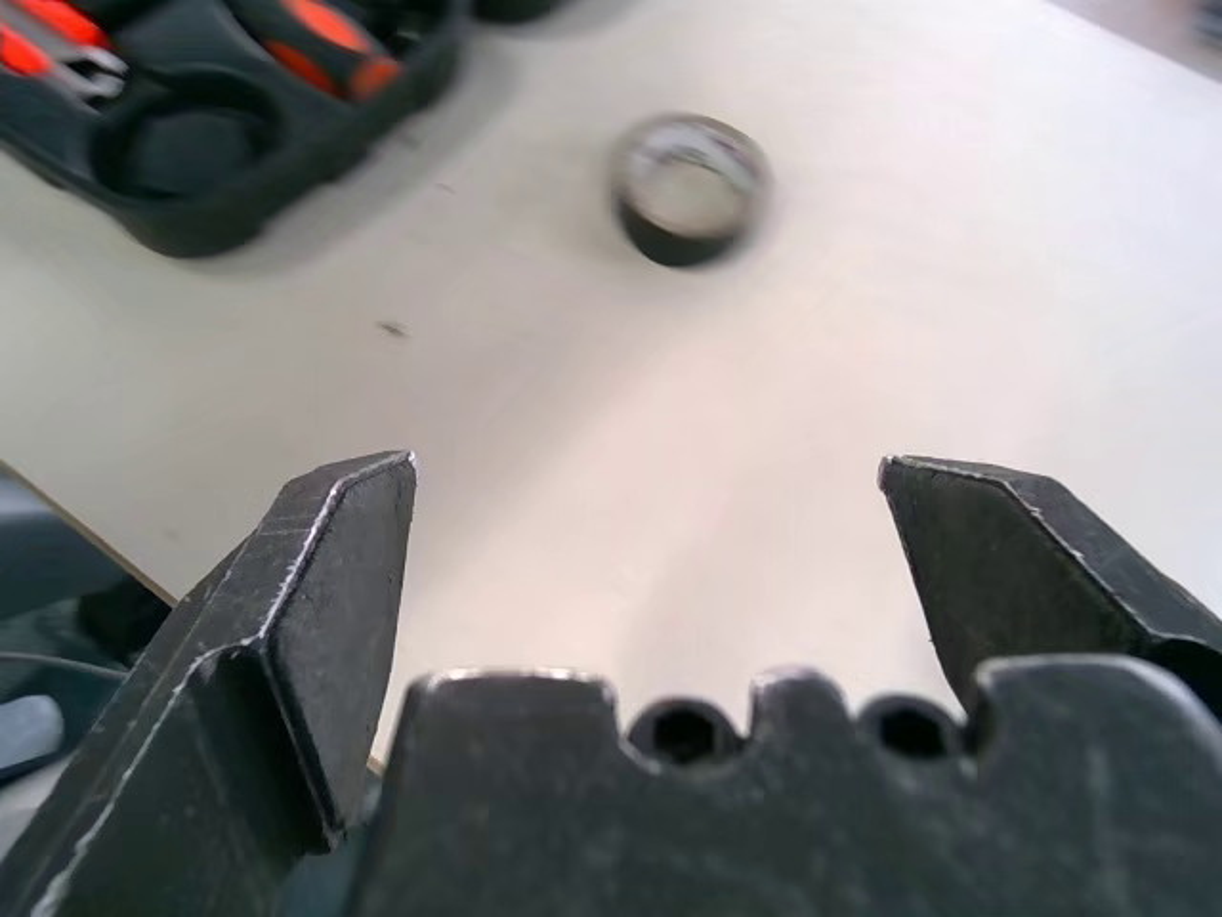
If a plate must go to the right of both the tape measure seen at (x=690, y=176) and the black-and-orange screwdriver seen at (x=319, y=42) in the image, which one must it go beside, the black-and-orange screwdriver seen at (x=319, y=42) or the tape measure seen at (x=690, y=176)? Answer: The tape measure.
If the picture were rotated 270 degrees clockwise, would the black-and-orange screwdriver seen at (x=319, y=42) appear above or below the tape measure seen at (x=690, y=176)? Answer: Below.
